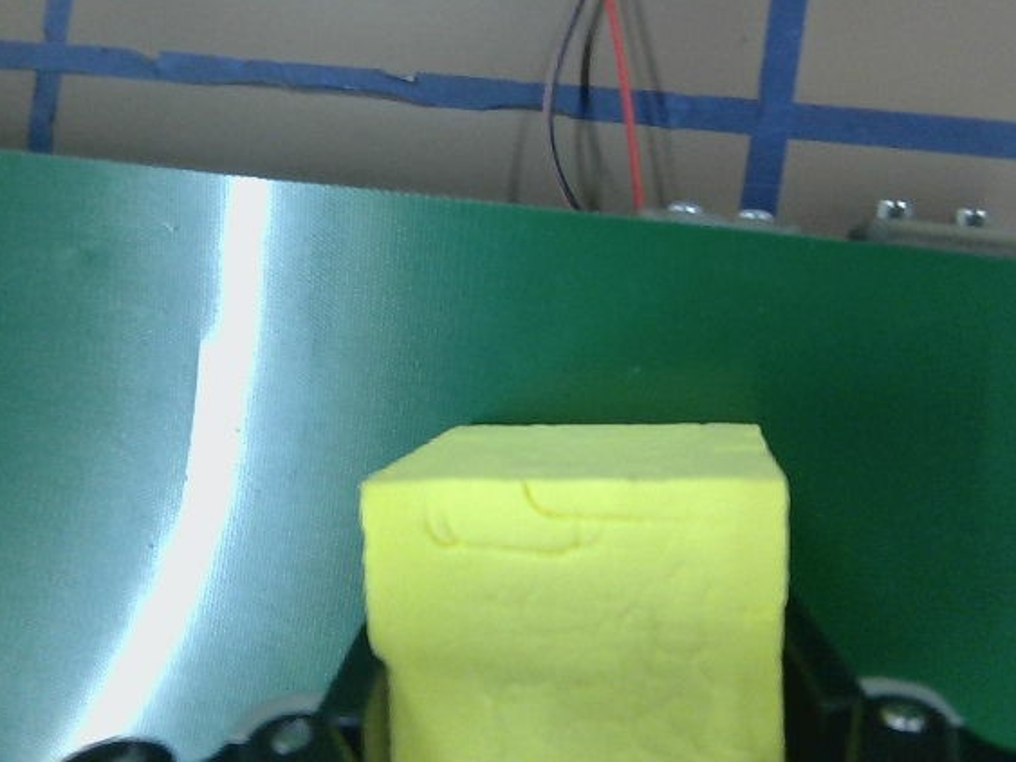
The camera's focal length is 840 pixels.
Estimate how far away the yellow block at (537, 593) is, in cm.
12.9
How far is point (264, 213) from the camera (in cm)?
18.9
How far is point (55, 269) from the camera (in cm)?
20.2
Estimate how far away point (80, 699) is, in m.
0.199
